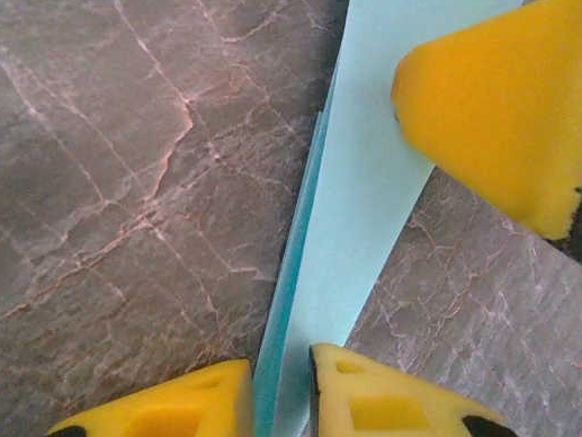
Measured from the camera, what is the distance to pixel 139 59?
0.076m

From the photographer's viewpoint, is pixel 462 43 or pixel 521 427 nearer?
pixel 462 43

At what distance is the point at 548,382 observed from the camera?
17.5cm

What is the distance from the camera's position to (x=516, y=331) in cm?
15.8

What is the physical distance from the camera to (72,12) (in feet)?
0.227

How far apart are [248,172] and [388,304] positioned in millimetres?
55

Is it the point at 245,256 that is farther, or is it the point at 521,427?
the point at 521,427

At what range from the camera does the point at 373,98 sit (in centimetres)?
10.2

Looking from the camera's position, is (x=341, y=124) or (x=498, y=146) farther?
(x=341, y=124)

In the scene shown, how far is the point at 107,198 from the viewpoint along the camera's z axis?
0.075 meters

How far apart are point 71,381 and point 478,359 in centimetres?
12.2

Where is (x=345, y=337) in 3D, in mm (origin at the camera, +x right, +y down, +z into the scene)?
(13, 28, 107)

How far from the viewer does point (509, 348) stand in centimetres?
15.6

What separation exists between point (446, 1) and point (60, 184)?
0.102m

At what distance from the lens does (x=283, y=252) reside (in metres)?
0.097

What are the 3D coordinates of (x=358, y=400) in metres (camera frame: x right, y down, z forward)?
(0.011, 0.029, 0.071)

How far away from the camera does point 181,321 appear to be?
84 millimetres

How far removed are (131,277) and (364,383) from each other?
4.4 centimetres

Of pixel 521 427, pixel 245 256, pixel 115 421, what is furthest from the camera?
pixel 521 427

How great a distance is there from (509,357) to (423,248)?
64 millimetres

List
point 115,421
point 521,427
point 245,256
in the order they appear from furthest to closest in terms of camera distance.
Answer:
point 521,427 > point 245,256 > point 115,421

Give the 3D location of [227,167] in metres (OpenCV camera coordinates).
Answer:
(-0.013, -0.010, 0.088)

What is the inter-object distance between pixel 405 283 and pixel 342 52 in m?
0.063
